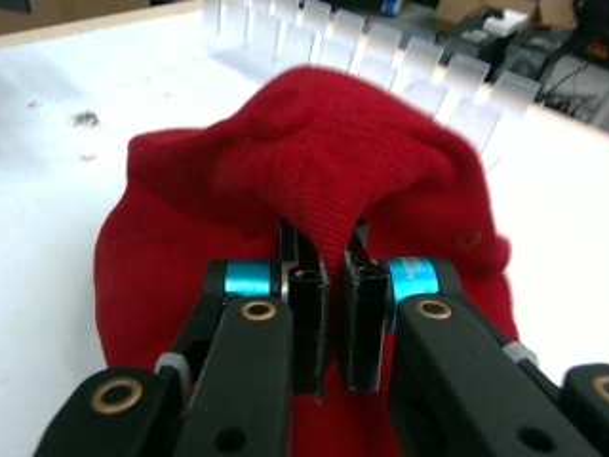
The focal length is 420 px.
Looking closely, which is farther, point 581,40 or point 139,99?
point 581,40

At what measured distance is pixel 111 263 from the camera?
0.522 ft

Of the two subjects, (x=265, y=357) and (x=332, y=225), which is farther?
(x=332, y=225)

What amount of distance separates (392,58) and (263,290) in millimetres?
326

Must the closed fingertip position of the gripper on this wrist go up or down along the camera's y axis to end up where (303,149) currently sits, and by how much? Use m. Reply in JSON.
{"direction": "up", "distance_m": 0.027}

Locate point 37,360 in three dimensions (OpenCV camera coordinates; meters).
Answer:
(-0.121, 0.060, 0.178)

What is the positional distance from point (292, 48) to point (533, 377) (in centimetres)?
32.8

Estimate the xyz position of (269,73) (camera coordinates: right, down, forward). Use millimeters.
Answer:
(-32, -141, 373)

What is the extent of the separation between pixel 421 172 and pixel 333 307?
0.050 metres

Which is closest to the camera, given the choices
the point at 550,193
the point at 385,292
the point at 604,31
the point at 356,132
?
the point at 385,292

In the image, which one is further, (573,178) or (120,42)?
(120,42)

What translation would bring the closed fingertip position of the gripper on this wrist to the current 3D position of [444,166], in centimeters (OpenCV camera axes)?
(4.0, -2.5, 1.2)

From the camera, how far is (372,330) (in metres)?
0.087

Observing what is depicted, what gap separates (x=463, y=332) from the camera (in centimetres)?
6.7

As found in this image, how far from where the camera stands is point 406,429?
0.075 metres

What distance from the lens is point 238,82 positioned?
39.3cm

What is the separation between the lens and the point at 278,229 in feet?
0.386

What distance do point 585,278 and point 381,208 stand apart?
195mm

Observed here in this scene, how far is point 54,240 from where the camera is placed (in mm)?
228

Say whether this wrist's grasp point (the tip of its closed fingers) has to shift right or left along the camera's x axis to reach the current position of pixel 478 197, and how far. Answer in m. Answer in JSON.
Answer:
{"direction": "right", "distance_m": 0.051}

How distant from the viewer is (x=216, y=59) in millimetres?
423

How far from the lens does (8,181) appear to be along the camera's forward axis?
258 mm

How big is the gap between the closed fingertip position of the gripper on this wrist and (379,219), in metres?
0.034

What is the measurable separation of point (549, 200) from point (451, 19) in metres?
2.532

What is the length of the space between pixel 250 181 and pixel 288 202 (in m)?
0.019

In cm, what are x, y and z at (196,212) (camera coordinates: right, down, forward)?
(-3.9, -0.6, 14.6)

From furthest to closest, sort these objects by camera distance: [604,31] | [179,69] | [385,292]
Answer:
[604,31], [179,69], [385,292]
